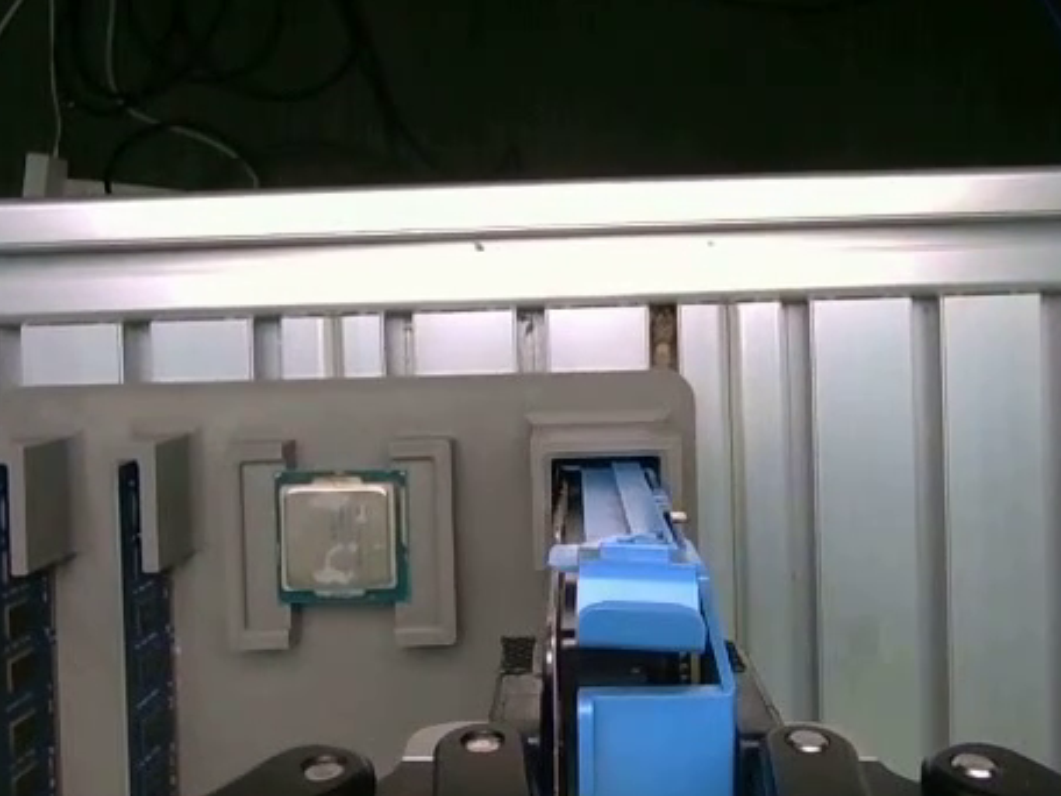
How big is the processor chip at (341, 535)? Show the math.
Actual span: about 3.6 cm
Opposite edges: (340, 474), (343, 600)
Span in pixels = sqrt((343 - 340)^2 + (600 - 474)^2) = 126 px
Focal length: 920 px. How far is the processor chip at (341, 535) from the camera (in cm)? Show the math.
Distance from the camera = focal length * actual span / span in pixels = 920 * 3.6 / 126 = 26.3 cm
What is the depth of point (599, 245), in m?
0.280
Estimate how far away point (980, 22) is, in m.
1.114
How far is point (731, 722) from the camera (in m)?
0.114
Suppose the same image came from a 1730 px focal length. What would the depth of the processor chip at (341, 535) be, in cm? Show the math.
Distance from the camera = focal length * actual span / span in pixels = 1730 * 3.6 / 126 = 49.4 cm
